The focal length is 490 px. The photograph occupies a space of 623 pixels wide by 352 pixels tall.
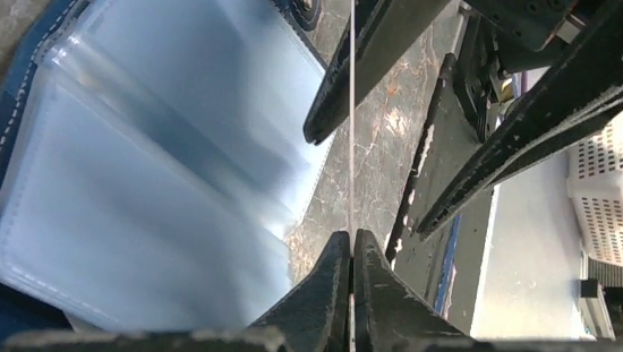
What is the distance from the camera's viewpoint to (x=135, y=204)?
12.9 centimetres

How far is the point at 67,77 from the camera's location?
0.122m

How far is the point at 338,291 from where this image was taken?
9.6 centimetres

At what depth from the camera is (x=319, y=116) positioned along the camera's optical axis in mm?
150

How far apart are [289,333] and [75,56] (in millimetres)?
91

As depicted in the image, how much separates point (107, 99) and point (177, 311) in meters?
0.058

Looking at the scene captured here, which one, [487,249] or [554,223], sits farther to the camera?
[554,223]

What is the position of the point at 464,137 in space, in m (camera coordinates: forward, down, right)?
(0.362, -0.029, 0.117)

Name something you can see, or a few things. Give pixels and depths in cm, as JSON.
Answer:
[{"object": "card", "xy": [351, 111], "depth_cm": 15.0}]

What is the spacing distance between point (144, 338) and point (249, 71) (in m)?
0.145

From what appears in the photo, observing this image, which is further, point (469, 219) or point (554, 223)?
point (554, 223)

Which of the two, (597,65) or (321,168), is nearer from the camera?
(597,65)

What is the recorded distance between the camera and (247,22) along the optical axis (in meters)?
0.173

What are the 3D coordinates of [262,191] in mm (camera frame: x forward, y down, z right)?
(173, 6, -17)

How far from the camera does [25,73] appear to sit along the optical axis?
118 mm

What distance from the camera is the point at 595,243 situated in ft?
2.376

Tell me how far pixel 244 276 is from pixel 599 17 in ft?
0.398

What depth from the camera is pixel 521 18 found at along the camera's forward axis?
6.24 inches
